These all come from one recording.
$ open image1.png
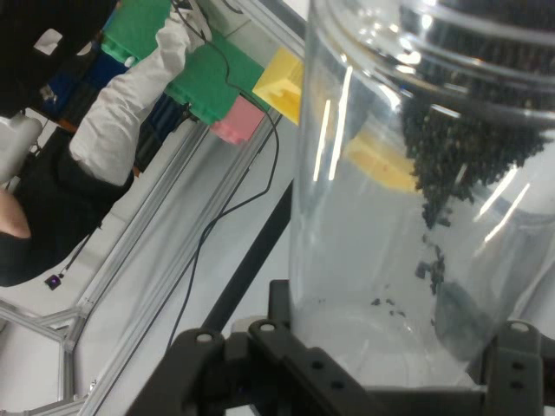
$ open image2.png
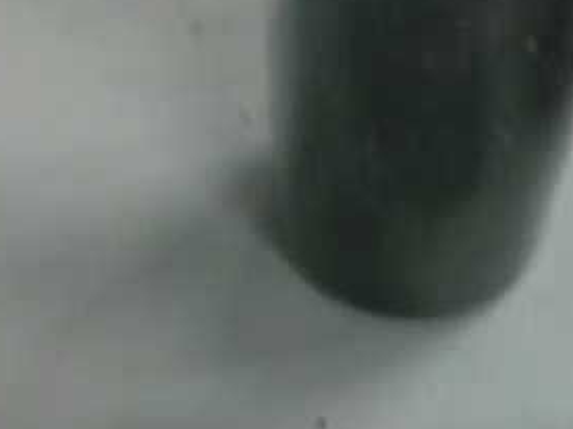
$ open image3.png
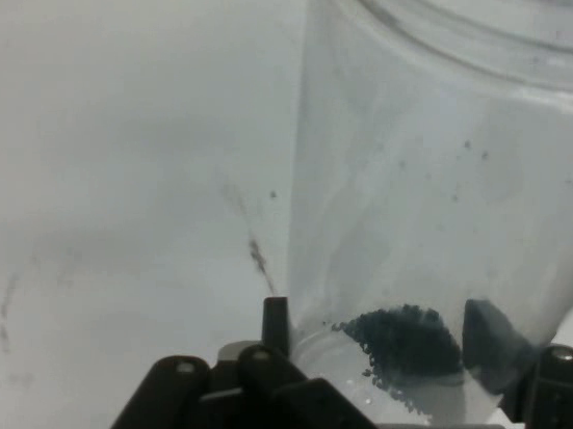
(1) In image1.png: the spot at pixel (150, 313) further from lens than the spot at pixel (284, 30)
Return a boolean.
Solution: true
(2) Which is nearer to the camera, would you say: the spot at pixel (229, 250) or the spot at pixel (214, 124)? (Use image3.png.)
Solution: the spot at pixel (229, 250)
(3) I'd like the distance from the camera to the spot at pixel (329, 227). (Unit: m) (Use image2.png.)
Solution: 0.26 m
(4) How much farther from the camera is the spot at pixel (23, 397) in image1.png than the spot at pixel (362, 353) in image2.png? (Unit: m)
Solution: 2.98 m
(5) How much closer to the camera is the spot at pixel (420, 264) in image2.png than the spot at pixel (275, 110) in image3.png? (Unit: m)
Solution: 0.11 m
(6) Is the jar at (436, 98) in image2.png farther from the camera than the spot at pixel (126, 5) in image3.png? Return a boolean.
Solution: false
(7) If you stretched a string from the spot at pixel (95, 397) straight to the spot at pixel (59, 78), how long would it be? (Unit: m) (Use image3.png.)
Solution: 0.21 m
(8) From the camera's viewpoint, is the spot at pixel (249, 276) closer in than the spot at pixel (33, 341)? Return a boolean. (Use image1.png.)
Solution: true
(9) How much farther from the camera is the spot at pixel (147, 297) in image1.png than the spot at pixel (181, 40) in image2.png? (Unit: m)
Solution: 2.02 m
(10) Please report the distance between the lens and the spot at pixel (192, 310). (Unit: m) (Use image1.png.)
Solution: 1.95 m
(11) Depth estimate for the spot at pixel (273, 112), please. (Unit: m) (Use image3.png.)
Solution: 0.37 m
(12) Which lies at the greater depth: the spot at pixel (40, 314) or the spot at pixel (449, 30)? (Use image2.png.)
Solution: the spot at pixel (40, 314)
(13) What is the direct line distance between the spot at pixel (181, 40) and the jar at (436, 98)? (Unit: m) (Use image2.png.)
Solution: 0.12 m
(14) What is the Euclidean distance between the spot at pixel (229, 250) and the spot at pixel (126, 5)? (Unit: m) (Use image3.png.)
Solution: 0.22 m
